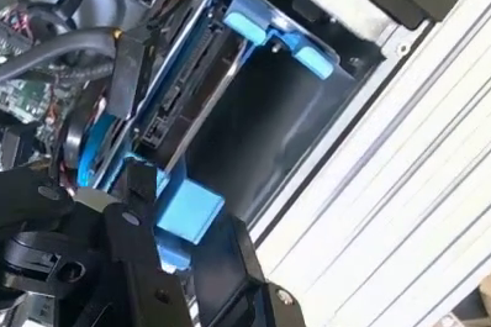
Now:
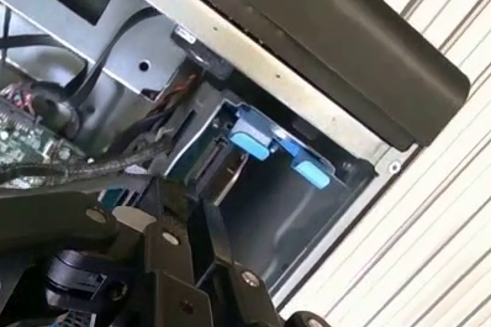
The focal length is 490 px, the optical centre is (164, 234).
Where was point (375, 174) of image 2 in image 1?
[382, 58]
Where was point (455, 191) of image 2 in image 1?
[479, 114]
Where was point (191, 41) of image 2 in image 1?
out of view
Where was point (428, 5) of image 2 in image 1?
out of view
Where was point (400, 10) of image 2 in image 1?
out of view
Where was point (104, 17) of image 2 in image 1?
out of view
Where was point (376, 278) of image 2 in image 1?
[394, 210]
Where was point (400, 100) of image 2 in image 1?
out of view
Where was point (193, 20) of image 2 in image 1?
out of view
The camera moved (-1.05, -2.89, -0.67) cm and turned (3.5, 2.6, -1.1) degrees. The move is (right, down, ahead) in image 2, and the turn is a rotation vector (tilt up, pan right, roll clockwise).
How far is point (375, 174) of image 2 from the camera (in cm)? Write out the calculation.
Same point in image 1: (382, 58)
Lens distortion: small
With the camera's turn undone = (382, 58) rotated by (-3.5, -2.6, 1.1) degrees = (355, 98)
Disparity in y = 98 - 174 = -76 px
Pixels from centre = 98 - 234 = -136 px
Depth = (focal length * move down - pixels from centre * move ahead) / disparity = (490 * (-2.89) - (-136) * (-0.67)) / (-76) = (-1416.1 - 91.12) / (-76) = -1507.22 / (-76) = 19.8 cm
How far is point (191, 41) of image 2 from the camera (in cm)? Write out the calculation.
Same point in image 1: out of view, so can't triangulate
Depth by eye: about 19.4 cm
